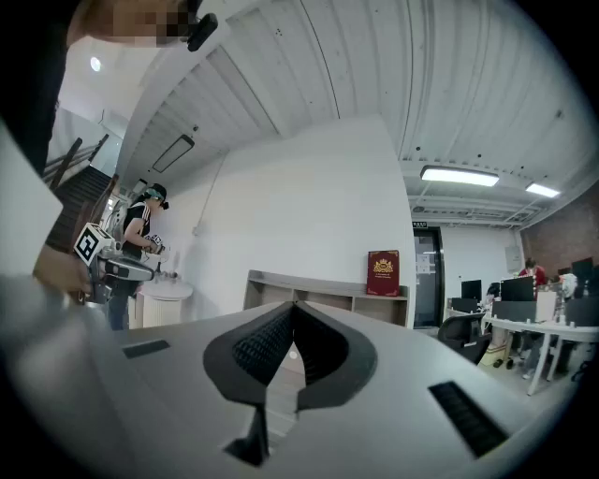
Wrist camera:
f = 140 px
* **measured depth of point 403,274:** 65 centimetres
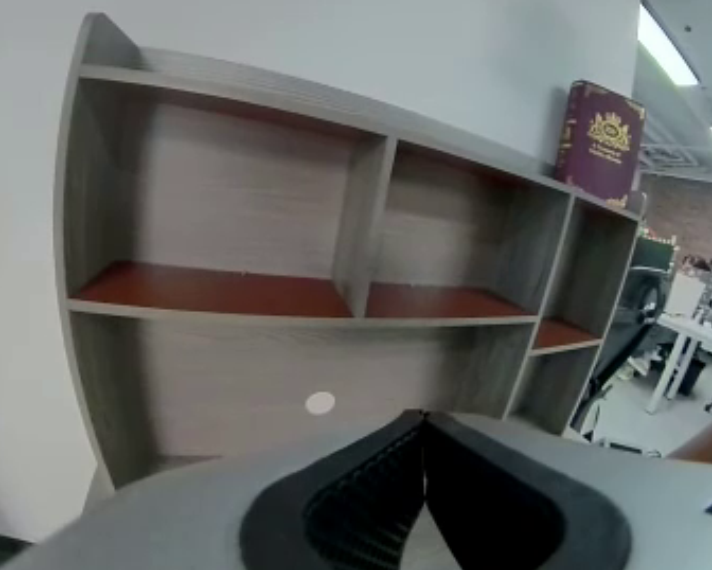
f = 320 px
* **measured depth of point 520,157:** 50 centimetres
